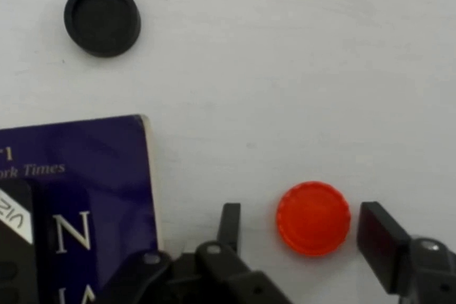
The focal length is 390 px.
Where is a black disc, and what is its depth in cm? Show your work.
Pixel: (101, 9)
Edge pixels: (64, 21), (140, 21)
Apparent span = 140 - 64 = 76 px
Real span ~ 3.2 cm
Depth = focal length * real span / apparent span = 390 * 3.2 / 76 = 16.4 cm
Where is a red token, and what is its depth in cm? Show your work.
Pixel: (312, 212)
Edge pixels: (313, 181), (313, 256)
Apparent span = 256 - 181 = 75 px
Real span ~ 3.2 cm
Depth = focal length * real span / apparent span = 390 * 3.2 / 75 = 16.6 cm
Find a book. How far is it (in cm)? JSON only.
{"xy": [83, 158], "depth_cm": 14.0}
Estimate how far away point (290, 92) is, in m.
0.17
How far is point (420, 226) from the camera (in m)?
0.17
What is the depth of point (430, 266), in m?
0.11
